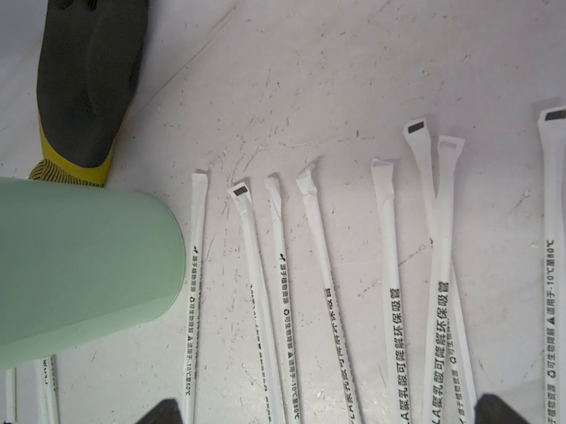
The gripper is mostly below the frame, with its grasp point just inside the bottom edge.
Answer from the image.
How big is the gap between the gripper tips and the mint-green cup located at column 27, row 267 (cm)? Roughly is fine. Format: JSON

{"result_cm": 16}

